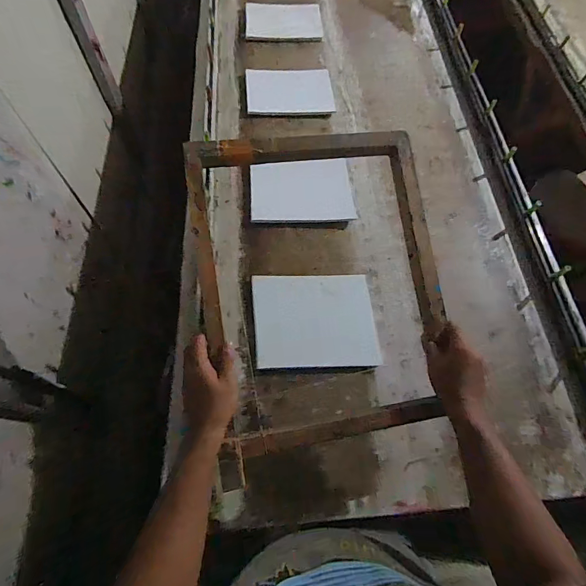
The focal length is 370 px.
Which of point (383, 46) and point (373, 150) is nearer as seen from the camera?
point (373, 150)

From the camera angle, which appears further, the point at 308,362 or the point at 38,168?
the point at 38,168

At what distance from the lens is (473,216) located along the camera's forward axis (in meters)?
0.993

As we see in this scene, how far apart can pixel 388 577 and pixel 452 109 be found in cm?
121.5

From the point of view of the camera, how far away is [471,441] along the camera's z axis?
21.31 inches

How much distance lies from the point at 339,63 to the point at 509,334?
0.985 m

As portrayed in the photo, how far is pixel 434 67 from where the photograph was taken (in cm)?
118.6

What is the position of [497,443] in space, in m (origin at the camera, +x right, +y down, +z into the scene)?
(0.285, 0.208, 0.523)

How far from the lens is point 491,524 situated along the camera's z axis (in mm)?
488

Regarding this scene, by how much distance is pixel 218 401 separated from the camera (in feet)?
1.728

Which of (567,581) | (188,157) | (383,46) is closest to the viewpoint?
(567,581)

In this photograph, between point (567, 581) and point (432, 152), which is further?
point (432, 152)

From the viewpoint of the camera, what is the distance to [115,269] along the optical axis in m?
1.246

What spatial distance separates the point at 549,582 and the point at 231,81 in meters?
1.311

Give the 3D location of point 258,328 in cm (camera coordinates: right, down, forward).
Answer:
(-7.5, 7.6, 83.0)

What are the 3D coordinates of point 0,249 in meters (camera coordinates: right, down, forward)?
(-0.593, -0.089, 0.760)

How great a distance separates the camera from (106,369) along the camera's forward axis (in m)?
1.213

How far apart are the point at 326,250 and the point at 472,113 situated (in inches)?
26.16

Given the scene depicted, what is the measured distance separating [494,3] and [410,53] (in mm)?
703

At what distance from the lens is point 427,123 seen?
1124mm

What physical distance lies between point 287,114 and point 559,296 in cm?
88.3

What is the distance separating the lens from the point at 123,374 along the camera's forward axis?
4.128 ft

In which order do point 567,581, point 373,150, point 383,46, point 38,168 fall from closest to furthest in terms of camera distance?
point 567,581, point 373,150, point 38,168, point 383,46
